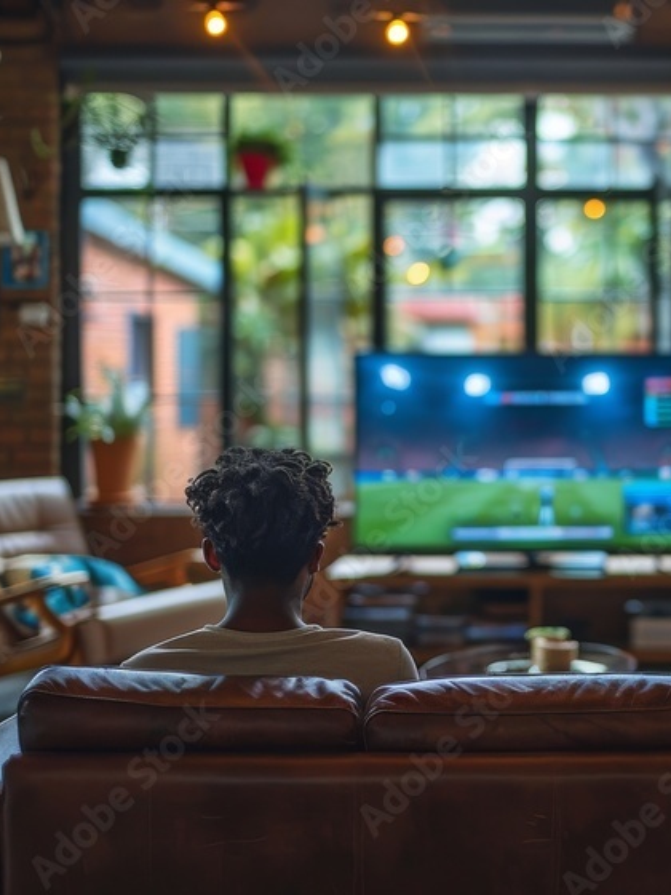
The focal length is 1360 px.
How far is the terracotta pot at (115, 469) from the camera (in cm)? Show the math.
Endpoints: (118, 437), (117, 505)
True size ≈ 29.4 cm
Size in pixels = √((118 - 117)² + (505 - 437)²) = 68 px
Depth = focal length · true size / size in pixels = 1360 · 29.4 / 68 = 588.0 cm
